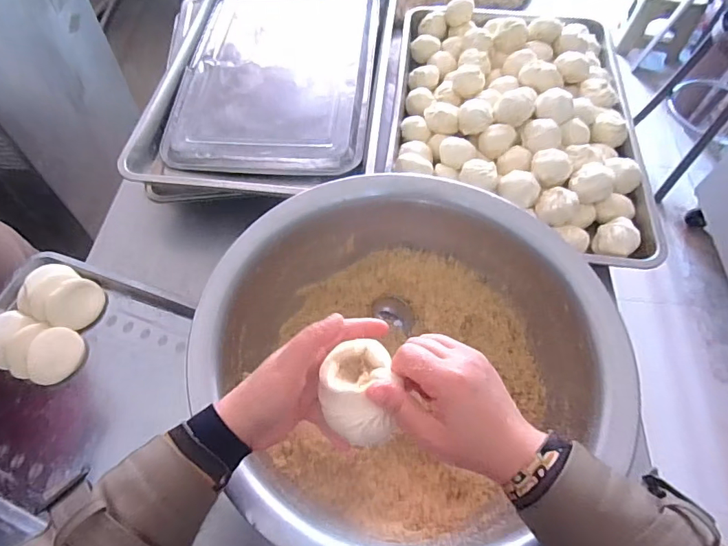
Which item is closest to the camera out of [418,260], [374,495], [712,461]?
[374,495]

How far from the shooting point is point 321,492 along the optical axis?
51.5 centimetres

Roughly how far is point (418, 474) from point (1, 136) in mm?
1172

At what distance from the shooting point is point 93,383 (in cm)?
61.4

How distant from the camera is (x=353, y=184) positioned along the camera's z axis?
0.591 meters

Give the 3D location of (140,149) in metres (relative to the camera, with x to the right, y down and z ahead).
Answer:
(-0.367, -0.203, 0.732)

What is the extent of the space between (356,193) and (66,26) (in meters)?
1.132

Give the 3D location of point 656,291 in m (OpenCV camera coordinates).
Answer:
(0.916, 0.057, 1.618)

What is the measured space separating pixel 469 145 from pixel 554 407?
1.321 ft

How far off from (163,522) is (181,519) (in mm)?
14

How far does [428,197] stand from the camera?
596 mm

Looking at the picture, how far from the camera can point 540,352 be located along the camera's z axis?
1.961ft

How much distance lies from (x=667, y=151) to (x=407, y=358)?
198.8cm

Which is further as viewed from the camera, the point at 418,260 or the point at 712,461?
the point at 712,461

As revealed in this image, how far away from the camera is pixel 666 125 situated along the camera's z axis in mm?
1896

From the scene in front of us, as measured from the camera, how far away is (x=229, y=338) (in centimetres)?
52.3

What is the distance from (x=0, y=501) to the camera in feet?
1.763

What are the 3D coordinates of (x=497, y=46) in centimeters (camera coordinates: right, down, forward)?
(24.4, -42.3, 90.2)

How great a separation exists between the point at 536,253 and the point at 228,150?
1.611 feet

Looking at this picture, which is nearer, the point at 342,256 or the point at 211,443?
the point at 211,443

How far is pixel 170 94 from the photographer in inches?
31.87

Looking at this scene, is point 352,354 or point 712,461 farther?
point 712,461

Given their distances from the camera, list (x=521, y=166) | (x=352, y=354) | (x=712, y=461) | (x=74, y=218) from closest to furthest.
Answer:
(x=352, y=354) → (x=521, y=166) → (x=74, y=218) → (x=712, y=461)
